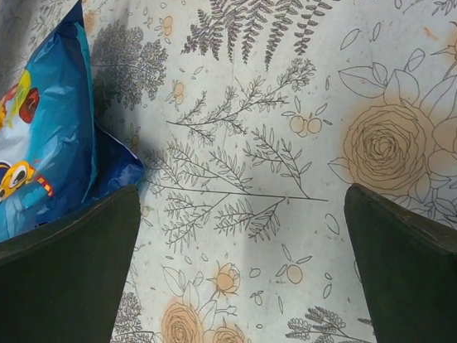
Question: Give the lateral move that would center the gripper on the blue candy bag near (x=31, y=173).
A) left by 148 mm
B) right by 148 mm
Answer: A

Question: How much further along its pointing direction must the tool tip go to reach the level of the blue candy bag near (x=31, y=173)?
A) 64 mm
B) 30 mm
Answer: A

